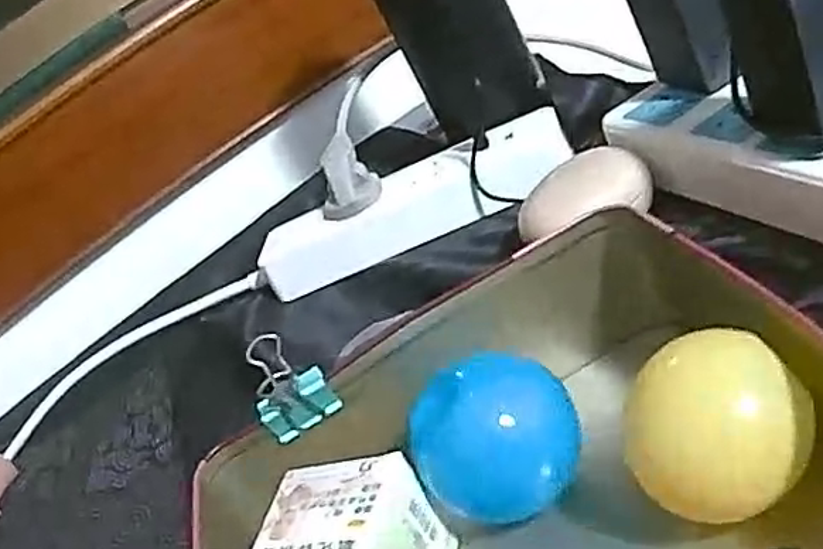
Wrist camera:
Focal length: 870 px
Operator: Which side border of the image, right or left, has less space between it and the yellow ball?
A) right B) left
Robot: A
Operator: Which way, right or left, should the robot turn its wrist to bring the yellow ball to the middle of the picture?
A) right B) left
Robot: A
